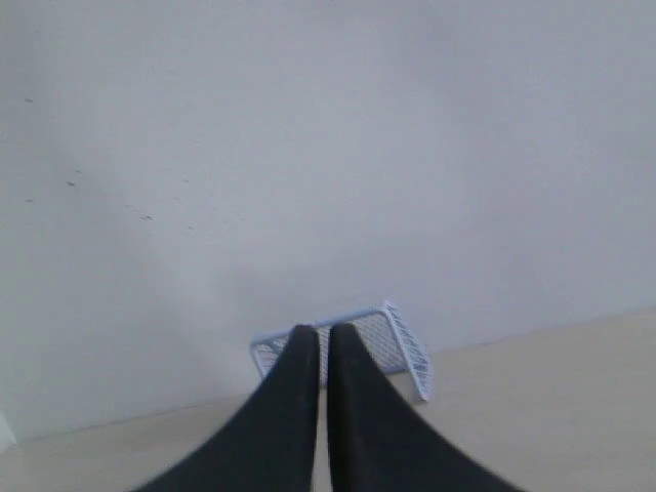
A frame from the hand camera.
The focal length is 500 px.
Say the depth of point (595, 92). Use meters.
0.582
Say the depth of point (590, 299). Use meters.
0.649
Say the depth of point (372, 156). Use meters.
0.663
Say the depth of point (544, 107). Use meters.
0.598
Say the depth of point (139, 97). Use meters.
0.722
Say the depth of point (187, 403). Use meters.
0.873
